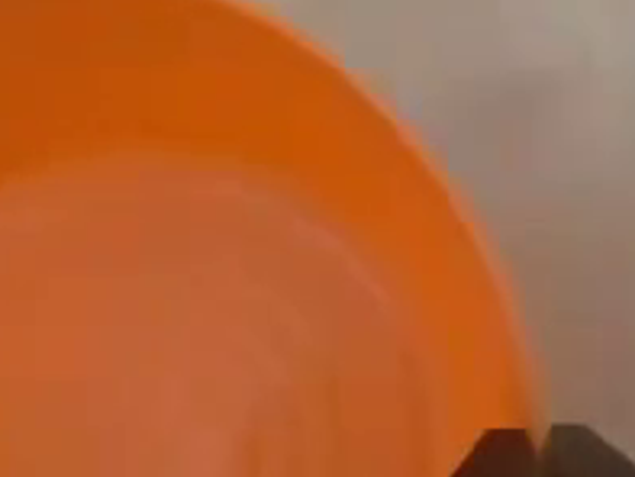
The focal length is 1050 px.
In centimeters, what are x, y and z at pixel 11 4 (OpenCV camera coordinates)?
(-3.4, -2.6, 12.5)

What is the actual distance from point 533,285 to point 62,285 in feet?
0.214

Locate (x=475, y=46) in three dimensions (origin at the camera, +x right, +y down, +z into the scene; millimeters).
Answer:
(23, -28, 153)

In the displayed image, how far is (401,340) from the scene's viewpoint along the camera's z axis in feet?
0.469

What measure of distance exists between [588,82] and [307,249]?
4.7cm

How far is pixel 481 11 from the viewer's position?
153 millimetres

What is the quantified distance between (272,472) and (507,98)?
0.063 m

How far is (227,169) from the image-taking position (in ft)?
0.472

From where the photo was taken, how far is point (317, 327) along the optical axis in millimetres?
145

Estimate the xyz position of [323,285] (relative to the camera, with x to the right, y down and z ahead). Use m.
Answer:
(0.001, 0.007, 0.145)

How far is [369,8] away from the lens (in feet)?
0.517

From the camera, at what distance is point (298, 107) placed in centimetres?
13.0

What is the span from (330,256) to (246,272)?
0.012m

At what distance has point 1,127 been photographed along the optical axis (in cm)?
13.9

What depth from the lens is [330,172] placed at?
0.454 ft

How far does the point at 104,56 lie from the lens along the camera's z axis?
0.431ft
